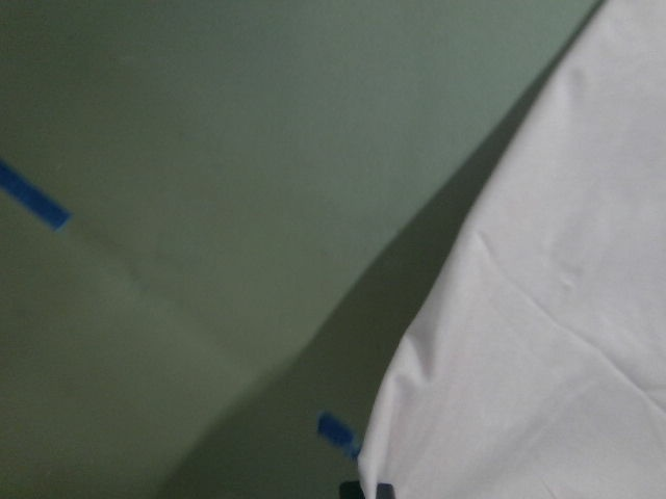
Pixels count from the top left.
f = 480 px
Q: Is the gap between the camera and the point at x=664, y=382 smaller than 0.4 metres?
A: yes
Q: Measure the straight-line distance from the point at x=460, y=215 to the point at x=450, y=212.
A: approx. 0.005 metres
Q: In this picture, how far from the camera is the point at x=258, y=73?
A: approx. 0.224 metres
Q: More than 0.14 metres between the camera and the point at x=401, y=172?
A: yes
Q: the depth at the point at x=460, y=215?
A: approx. 0.226 metres
Q: Can you measure the point at x=592, y=306 to the point at x=258, y=73?
A: approx. 0.189 metres
Q: What's the camera's distance to the point at x=233, y=24?
A: approx. 0.223 metres
Q: What is the depth value of the point at x=592, y=306?
A: approx. 0.225 metres
